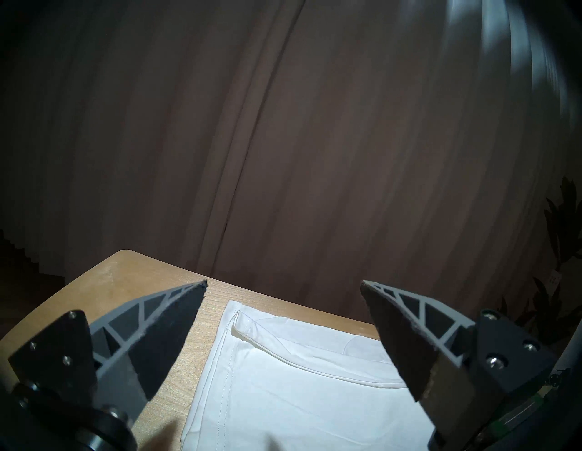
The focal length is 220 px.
Along the camera's viewing axis, pixel <492, 279> is 1.027 m out.
The camera is separated from pixel <122, 232> by 0.930 m.
From where the picture was taken, pixel <272, 9> is about 0.727 m away.
In the depth comparison of pixel <330, 81> and pixel <374, 296>, the closer one is pixel <374, 296>.
The distance separating pixel <374, 296> and pixel <330, 81> is roughly 0.919 m.
The camera's distance to pixel <414, 34> comes out to 0.750 m.
The estimated depth of pixel <401, 178> from the camera is 0.888 m.
